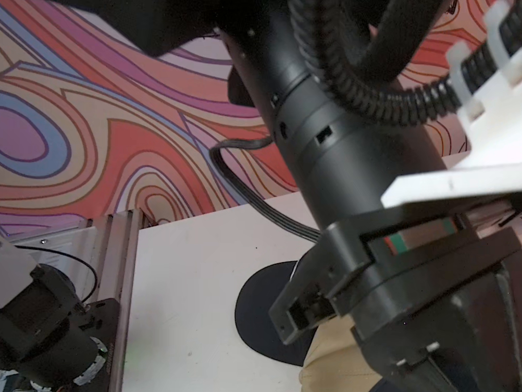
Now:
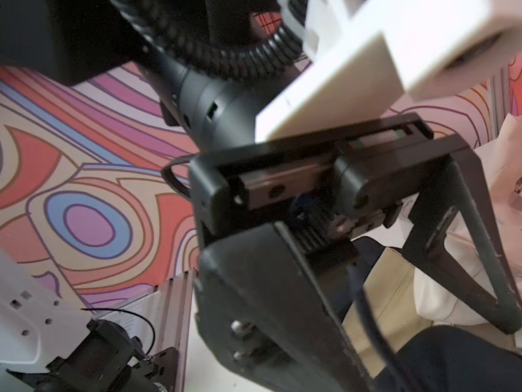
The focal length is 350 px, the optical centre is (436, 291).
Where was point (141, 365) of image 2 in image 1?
[74, 314]
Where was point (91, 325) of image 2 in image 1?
[35, 273]
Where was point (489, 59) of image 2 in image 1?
moved
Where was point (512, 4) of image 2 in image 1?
moved
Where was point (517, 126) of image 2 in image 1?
hidden
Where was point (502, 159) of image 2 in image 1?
hidden
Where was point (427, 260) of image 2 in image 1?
moved
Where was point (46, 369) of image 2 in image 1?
out of view
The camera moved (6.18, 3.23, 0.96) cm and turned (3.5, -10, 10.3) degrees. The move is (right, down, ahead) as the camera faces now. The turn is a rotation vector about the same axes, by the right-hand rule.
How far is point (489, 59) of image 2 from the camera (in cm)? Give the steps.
In image 1: it moved, so can't triangulate
Estimated depth: about 8.9 cm
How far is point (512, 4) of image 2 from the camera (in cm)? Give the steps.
In image 1: it moved, so can't triangulate
Estimated depth: about 7.6 cm
